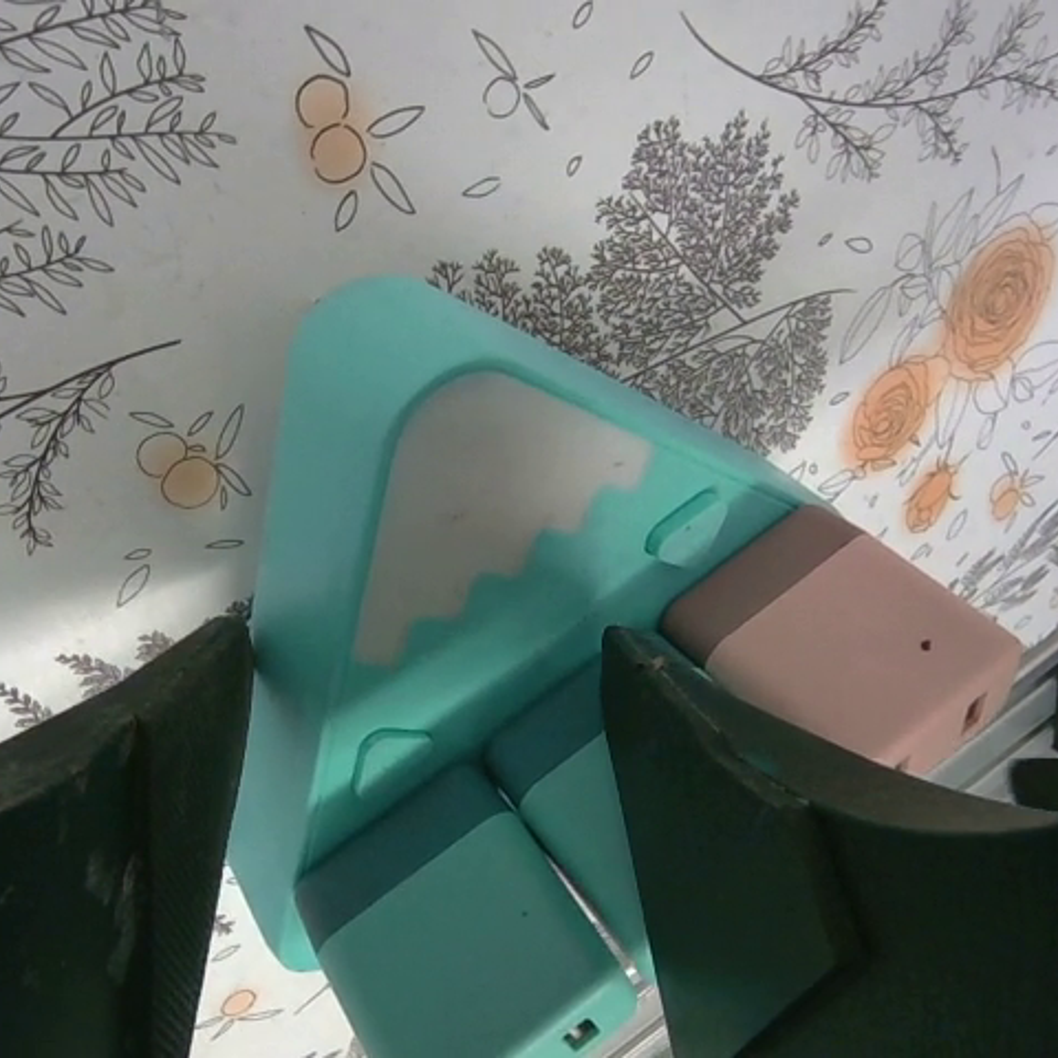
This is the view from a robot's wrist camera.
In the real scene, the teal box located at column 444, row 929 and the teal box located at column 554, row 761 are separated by 3.2cm, point to point.
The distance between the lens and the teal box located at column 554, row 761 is 14.7cm.
